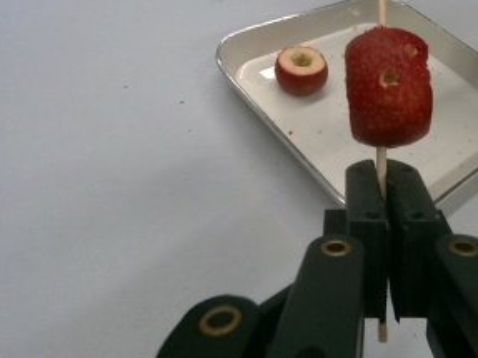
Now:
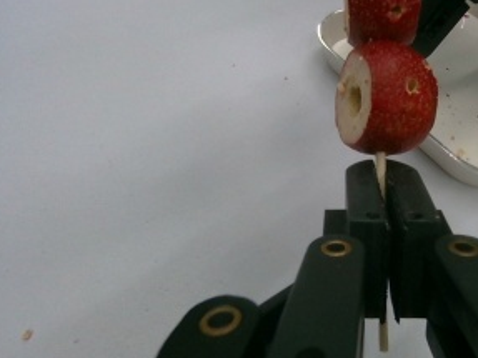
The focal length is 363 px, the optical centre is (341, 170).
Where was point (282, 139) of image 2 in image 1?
[161, 174]
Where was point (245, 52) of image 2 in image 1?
[140, 74]
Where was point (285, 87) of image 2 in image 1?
[177, 114]
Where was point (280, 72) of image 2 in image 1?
[175, 97]
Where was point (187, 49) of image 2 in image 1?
[72, 71]
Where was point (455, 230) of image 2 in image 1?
hidden
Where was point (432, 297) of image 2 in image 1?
on the gripper
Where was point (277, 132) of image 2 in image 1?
[157, 166]
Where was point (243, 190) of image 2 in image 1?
[103, 237]
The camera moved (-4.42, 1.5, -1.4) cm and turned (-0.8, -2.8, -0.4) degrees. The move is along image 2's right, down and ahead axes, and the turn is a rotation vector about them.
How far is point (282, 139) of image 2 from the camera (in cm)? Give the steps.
In image 1: (161, 174)
Lens distortion: small
Without the rotation = (161, 174) rotated by (0.8, 2.8, 0.4) degrees = (183, 168)
Parallax in x = 183 - 282 = -99 px
Pixels from centre = 183 - 341 = -158 px
Depth = (focal length × move right - pixels from centre × move ahead) / parallax = (363 × (-4.42) - (-158) × (-1.4)) / (-99) = (-1604.46 - 221.2) / (-99) = -1825.66 / (-99) = 18.4 cm
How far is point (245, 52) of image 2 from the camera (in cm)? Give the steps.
In image 1: (140, 74)
Lens distortion: small
Without the rotation = (140, 74) rotated by (0.8, 2.8, 0.4) degrees = (163, 70)
Parallax in x = 163 - 245 = -82 px
Pixels from centre = 163 - 341 = -178 px
Depth = (focal length × move right - pixels from centre × move ahead) / parallax = (363 × (-4.42) - (-178) × (-1.4)) / (-82) = (-1604.46 - 249.2) / (-82) = -1853.66 / (-82) = 22.6 cm
